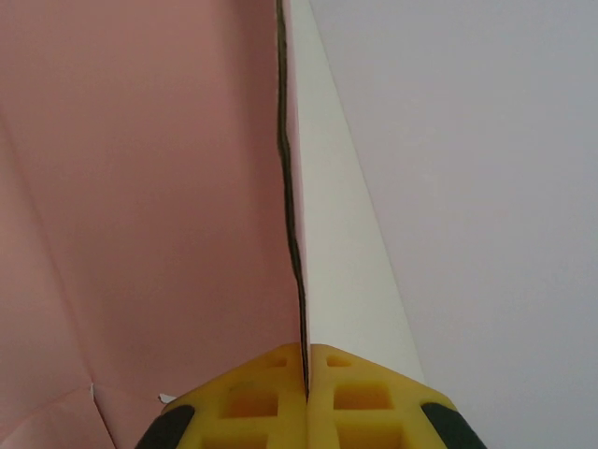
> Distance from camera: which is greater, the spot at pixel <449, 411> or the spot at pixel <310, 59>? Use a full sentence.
Of the pair the spot at pixel <449, 411> and the spot at pixel <310, 59>, the one farther out is the spot at pixel <310, 59>.
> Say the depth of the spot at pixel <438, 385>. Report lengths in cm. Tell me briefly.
The spot at pixel <438, 385> sits 52 cm from the camera.
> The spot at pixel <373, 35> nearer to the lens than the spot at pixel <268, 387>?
no
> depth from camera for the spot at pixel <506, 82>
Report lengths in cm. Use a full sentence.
In this image, the depth of the spot at pixel <506, 82> is roughly 37 cm.
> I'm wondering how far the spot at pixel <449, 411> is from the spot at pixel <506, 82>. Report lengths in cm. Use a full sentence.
The direct distance between the spot at pixel <506, 82> and the spot at pixel <449, 411> works out to 40 cm.
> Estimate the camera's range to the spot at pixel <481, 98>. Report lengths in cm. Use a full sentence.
The camera is separated from the spot at pixel <481, 98> by 38 cm.
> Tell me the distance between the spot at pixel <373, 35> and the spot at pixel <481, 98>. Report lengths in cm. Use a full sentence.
The segment joining the spot at pixel <373, 35> and the spot at pixel <481, 98> has a length of 14 cm.
